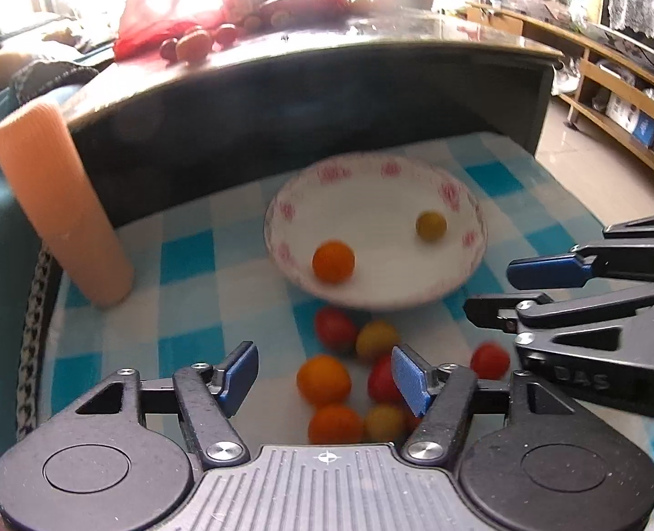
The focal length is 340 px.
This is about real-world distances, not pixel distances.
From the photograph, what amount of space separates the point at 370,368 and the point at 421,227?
0.12m

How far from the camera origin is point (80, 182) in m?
0.20

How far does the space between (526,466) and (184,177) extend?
353 mm

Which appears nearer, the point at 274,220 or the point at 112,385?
the point at 112,385

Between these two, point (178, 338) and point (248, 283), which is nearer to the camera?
point (178, 338)

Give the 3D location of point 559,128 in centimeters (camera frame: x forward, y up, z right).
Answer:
(103.2, 54.4, 91.1)

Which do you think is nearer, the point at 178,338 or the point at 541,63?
the point at 178,338

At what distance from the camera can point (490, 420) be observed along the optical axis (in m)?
0.18

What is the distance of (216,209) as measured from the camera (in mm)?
337

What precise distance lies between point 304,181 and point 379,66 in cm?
13.7

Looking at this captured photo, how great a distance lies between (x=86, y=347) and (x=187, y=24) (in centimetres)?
63.2

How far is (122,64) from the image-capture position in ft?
1.46

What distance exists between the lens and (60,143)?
168 millimetres

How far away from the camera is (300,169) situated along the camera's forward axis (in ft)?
1.18

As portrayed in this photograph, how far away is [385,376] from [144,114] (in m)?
0.29

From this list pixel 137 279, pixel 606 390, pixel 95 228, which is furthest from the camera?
pixel 137 279

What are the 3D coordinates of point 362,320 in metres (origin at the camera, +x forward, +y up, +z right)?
(0.244, -0.040, 0.026)

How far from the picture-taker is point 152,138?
0.28 m

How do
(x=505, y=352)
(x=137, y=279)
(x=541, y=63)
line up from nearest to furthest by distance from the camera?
(x=505, y=352) → (x=137, y=279) → (x=541, y=63)

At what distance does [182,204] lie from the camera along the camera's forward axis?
13.57 inches

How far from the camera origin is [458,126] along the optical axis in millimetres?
374

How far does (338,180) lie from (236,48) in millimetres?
184

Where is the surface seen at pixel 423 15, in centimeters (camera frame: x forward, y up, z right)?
(47.2, 44.8, 17.3)
